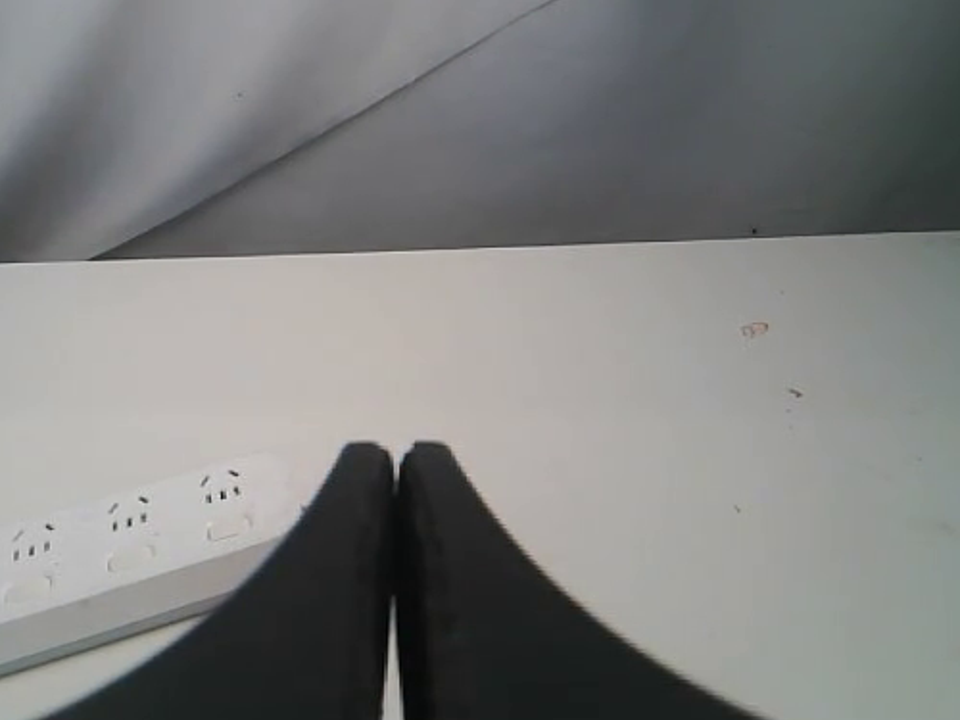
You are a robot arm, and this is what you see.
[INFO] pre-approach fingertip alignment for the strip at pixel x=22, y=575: 6.0 in to the left, 7.1 in down.
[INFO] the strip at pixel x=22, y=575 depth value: 16.0 in.
